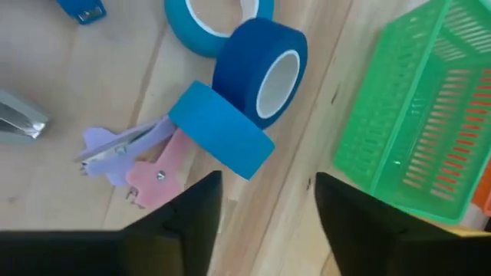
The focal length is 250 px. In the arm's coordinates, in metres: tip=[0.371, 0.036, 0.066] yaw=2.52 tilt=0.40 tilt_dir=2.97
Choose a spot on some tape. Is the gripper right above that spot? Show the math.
Tape: pixel (261, 60)
Where the gripper would land: (252, 168)
Error right in the image ≈ 0.008 m
Error up in the image ≈ 0.055 m
Image right, in the arm's axes = (cos(yaw), sin(yaw)) = (cos(2.52), sin(2.52)) = (-0.813, 0.582)
Image up, in the arm's axes = (-sin(yaw), cos(yaw)) = (-0.582, -0.813)
Move = error right * image right + error up * image up = 0.008 * (-0.813, 0.582) + 0.055 * (-0.582, -0.813) = (-0.039, -0.040) m
Target = tip + move = (0.371, 0.036) + (-0.039, -0.040) = (0.332, -0.004) m
Length of the move = sqrt((-0.039)^2 + (-0.040)^2) = 0.056 m
Lined up (within 0.02 m)? 0.056 >= 0.02, so no
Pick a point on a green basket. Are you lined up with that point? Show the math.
Green basket: pixel (413, 154)
Where the gripper would land: (252, 168)
Error right in the image ≈ 0.192 m
Error up in the image ≈ -0.021 m (measured parallel to the ground, though from here the point appears above the landing spot)
Image right, in the arm's axes = (cos(yaw), sin(yaw)) = (cos(2.52), sin(2.52)) = (-0.813, 0.582)
Image up, in the arm's axes = (-sin(yaw), cos(yaw)) = (-0.582, -0.813)
Move = error right * image right + error up * image up = 0.192 * (-0.813, 0.582) + (-0.021) * (-0.582, -0.813) = (-0.144, 0.129) m
Target = tip + move = (0.371, 0.036) + (-0.144, 0.129) = (0.227, 0.165) m
Length of the move = sqrt((-0.144)^2 + 0.129^2) = 0.193 m
Lined up (within 0.02 m)? 0.193 >= 0.02, so no
